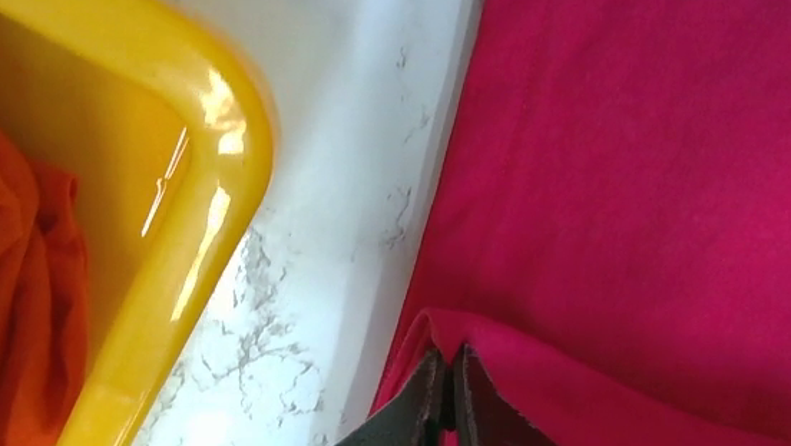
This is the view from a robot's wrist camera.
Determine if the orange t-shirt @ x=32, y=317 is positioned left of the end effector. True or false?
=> True.
